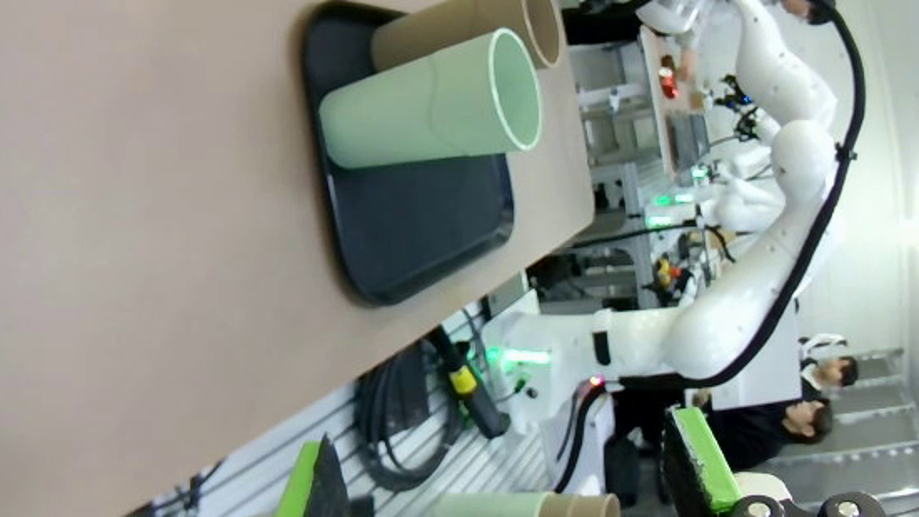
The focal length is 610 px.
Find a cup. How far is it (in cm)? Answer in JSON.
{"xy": [466, 99], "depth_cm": 39.3}
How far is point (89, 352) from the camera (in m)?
0.274
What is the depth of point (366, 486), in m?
0.668
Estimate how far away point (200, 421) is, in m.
0.332
